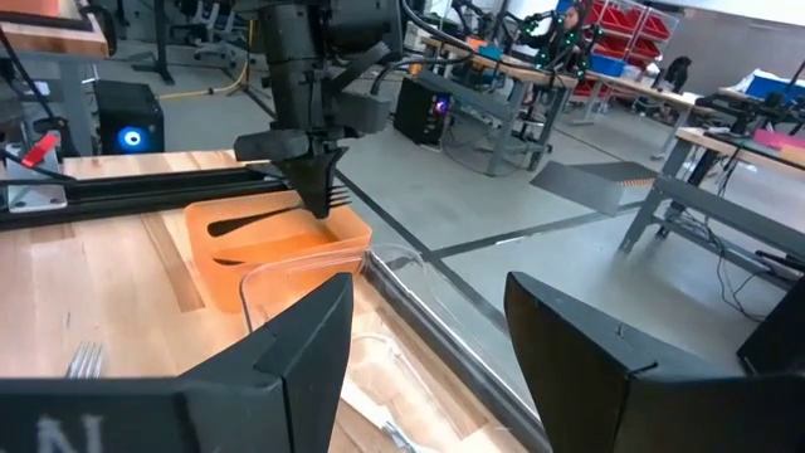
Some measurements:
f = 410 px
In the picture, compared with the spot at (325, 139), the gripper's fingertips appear lower.
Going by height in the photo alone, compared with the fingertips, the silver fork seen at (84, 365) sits lower.
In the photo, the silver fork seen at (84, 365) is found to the left of the gripper.
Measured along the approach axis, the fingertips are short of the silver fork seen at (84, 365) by 178mm.
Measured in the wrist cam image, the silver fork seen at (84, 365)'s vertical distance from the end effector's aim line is 174mm down.
